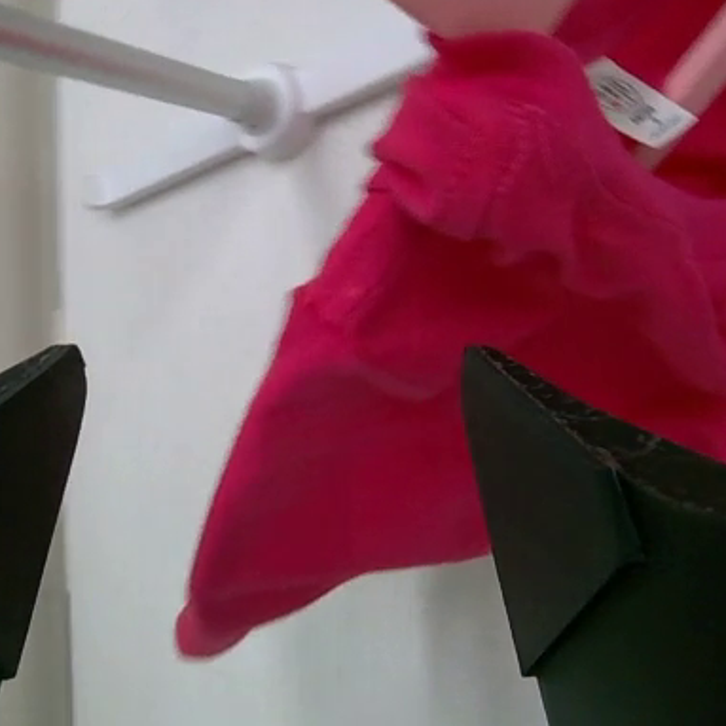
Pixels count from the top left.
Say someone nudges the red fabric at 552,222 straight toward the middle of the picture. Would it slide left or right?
Left

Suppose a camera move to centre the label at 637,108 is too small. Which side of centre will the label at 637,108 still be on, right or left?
Right

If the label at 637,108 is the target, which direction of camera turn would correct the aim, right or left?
Right

